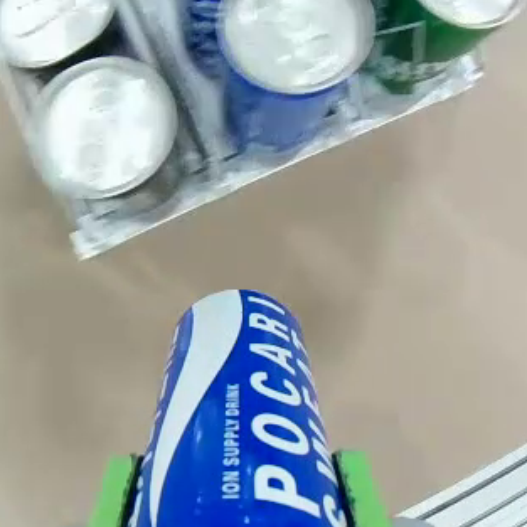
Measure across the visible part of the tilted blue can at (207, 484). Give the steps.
Physical size ≈ 4.5 cm
Edges: (135, 482), (340, 490)
Size in the image = sqrt((340 - 135)^2 + (490 - 482)^2) = 205 px
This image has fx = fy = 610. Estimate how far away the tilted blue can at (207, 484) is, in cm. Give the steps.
Depth = focal length * physical size / size in the image = 610 * 4.5 / 205 = 13.4 cm
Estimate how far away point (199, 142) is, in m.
0.328
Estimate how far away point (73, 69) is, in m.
0.209
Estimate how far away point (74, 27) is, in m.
0.210
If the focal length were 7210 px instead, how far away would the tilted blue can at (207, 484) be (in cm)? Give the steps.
Depth = focal length * physical size / size in the image = 7210 * 4.5 / 205 = 158.3 cm
